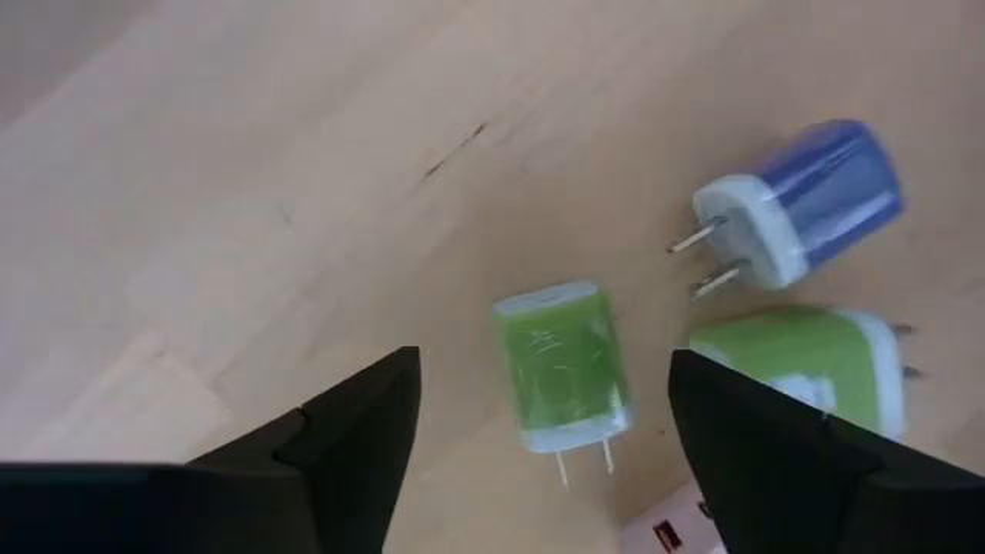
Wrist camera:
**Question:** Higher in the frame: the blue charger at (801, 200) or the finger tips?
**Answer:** the blue charger at (801, 200)

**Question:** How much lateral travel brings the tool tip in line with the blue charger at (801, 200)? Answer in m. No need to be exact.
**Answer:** right by 0.06 meters

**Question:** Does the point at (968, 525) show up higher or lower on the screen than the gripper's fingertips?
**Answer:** lower

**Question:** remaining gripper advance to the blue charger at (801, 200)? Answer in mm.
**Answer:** about 13 millimeters

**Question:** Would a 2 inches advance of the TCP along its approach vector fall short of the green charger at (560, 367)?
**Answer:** nope

